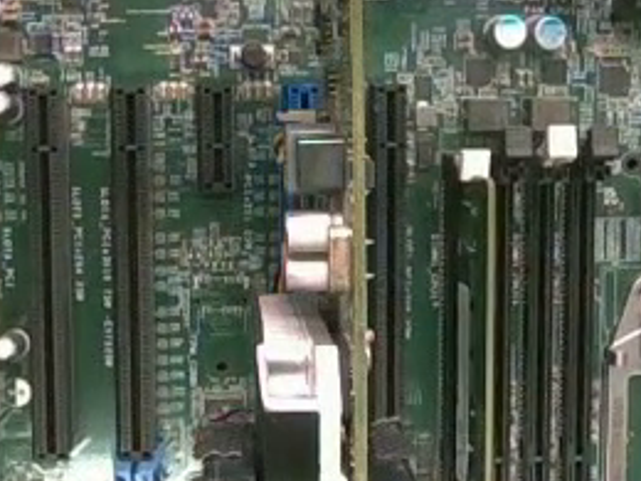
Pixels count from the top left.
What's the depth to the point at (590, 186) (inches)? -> I'd say 9.5 in.
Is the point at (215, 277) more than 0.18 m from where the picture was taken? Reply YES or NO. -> YES
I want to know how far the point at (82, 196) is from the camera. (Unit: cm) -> Estimated at 23.3 cm.
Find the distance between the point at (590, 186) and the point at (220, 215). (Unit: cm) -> I get 9.0 cm.
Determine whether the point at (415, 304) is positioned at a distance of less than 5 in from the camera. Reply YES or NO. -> NO
